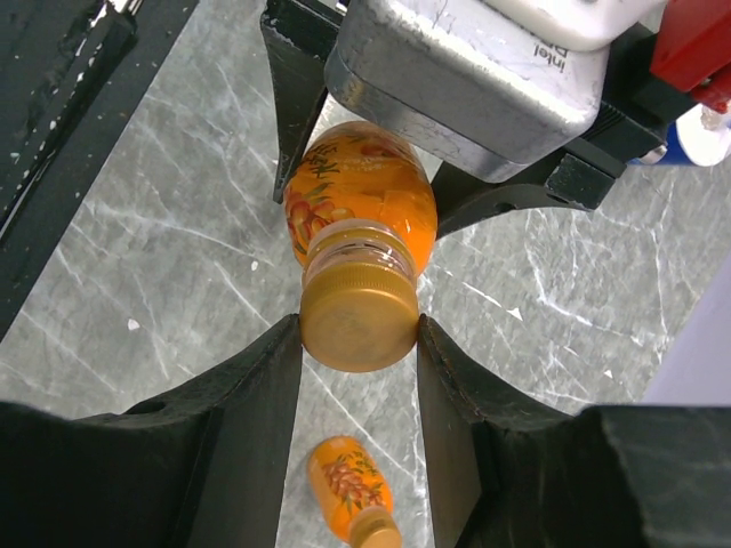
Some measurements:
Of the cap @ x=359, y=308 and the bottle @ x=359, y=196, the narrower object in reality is the cap.
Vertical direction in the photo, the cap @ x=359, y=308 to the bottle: up.
